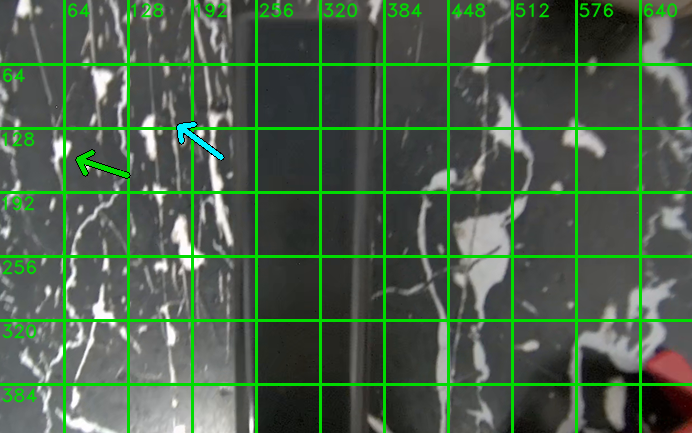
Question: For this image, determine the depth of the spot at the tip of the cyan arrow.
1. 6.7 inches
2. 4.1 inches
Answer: 2

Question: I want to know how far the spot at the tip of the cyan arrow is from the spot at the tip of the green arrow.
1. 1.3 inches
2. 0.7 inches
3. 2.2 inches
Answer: 1

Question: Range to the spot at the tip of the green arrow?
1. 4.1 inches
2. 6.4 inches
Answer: 1

